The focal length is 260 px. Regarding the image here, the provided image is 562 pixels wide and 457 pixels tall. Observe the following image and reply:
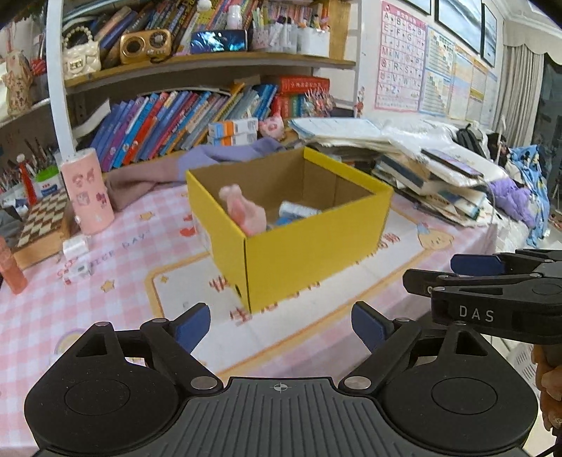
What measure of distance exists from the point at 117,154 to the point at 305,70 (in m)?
0.816

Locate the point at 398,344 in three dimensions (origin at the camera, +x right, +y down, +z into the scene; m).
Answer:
(0.038, 0.033, 0.076)

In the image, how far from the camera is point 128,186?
55.2 centimetres

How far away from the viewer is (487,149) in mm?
1785

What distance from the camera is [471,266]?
189 mm

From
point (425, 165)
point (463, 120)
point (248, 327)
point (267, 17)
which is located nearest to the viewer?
point (248, 327)

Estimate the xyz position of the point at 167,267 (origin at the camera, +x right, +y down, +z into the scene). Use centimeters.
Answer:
(-18.0, 3.8, 38.1)

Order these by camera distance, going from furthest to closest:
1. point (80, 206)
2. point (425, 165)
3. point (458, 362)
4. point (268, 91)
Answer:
point (268, 91) > point (425, 165) > point (80, 206) > point (458, 362)

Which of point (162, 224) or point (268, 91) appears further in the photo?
point (268, 91)

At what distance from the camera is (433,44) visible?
120.8cm

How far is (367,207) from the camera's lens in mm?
336

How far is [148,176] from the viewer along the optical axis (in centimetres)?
57.0

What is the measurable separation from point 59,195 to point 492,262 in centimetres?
83.6

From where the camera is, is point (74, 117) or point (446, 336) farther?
point (74, 117)

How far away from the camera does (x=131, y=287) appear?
0.342 metres

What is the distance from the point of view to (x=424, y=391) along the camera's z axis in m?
0.051

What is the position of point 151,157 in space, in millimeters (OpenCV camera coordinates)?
(-388, -254, 681)

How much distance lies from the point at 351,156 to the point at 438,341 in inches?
28.25

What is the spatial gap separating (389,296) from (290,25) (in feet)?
2.455

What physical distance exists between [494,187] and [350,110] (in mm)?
1283

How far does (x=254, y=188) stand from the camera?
477 mm

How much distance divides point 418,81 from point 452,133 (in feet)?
1.446
